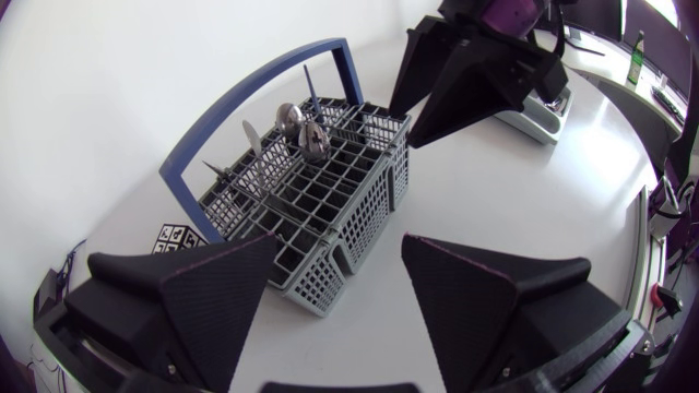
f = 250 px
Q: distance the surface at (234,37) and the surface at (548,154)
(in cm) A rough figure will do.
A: 73 centimeters
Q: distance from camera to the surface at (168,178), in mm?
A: 127 millimeters
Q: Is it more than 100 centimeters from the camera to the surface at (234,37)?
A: no
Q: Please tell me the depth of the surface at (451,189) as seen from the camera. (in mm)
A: 322 millimeters
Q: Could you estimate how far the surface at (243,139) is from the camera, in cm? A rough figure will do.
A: 51 centimeters
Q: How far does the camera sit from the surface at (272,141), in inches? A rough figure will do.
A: 11 inches
